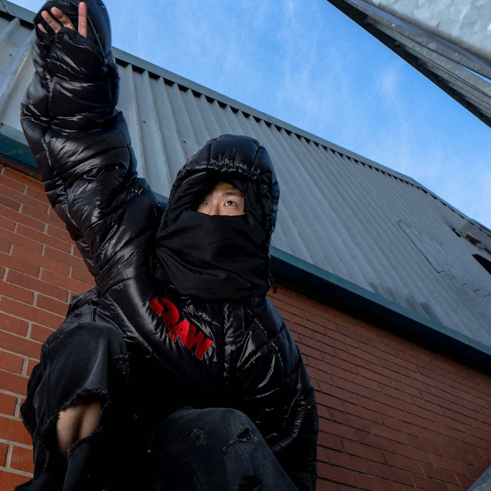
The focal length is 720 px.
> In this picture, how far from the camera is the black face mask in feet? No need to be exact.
5
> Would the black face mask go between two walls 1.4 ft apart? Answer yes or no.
yes
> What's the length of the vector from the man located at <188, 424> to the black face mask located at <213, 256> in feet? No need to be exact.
1
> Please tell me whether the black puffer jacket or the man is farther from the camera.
black puffer jacket
